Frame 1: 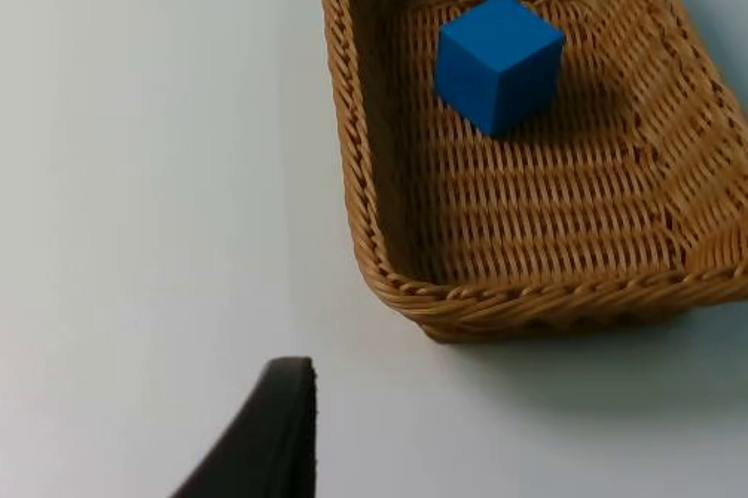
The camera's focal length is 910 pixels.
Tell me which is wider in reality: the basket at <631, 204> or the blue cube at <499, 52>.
The basket
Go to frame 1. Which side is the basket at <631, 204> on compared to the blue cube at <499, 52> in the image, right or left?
Right
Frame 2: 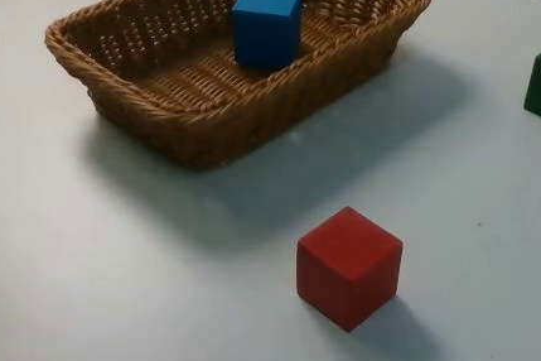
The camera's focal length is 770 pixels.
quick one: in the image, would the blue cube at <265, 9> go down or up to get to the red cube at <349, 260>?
Down
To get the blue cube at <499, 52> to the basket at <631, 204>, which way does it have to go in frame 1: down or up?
Down
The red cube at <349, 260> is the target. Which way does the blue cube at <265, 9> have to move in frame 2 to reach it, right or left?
Right
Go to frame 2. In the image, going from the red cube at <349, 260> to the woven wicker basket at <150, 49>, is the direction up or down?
Up
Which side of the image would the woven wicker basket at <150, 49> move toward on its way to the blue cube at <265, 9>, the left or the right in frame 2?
Right
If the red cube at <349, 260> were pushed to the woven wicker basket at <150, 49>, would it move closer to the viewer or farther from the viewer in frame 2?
Farther
